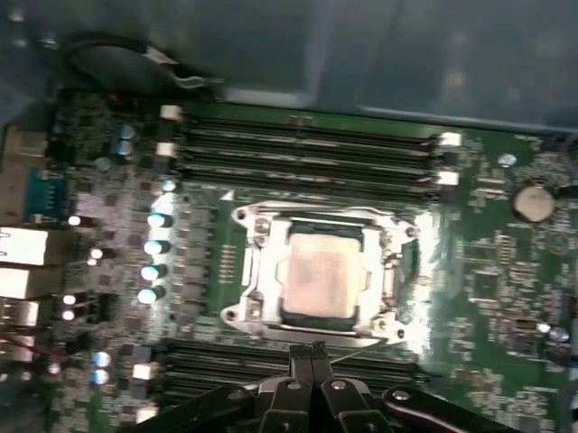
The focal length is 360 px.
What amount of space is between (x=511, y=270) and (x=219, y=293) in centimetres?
16.3

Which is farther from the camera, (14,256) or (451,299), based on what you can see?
(451,299)

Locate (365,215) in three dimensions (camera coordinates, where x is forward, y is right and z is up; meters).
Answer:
(0.197, 0.043, 0.003)

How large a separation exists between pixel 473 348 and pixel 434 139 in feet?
0.383

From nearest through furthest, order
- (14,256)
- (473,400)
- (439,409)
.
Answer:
(439,409) < (14,256) < (473,400)

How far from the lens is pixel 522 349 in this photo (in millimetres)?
195

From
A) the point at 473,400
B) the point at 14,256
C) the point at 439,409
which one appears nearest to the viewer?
the point at 439,409

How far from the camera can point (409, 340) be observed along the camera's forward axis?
19.6cm

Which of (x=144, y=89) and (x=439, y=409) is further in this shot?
(x=144, y=89)

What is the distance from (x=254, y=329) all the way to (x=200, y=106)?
0.420ft

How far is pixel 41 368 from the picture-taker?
19.3cm

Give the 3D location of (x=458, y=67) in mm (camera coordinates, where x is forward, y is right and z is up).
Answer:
(144, 69, 62)

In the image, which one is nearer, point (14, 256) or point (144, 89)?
point (14, 256)

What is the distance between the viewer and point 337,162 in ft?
0.658

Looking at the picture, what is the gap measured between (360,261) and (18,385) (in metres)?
0.193

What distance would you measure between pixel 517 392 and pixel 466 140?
143mm

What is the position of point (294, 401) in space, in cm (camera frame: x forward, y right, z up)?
(9.8, 0.2, -5.0)

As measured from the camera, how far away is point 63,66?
0.537 feet

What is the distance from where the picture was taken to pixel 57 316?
0.196 m

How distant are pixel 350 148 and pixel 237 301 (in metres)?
0.105

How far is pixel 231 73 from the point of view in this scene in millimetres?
175

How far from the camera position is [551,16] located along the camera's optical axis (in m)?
0.109

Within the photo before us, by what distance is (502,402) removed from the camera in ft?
0.638
